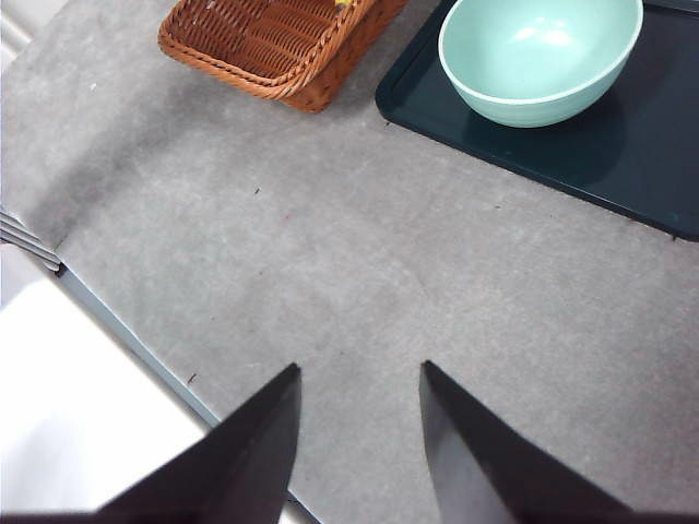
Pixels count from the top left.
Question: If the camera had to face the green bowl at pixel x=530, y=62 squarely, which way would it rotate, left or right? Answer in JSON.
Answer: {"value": "right"}

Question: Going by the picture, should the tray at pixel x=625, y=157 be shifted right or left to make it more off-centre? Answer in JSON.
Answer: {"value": "right"}

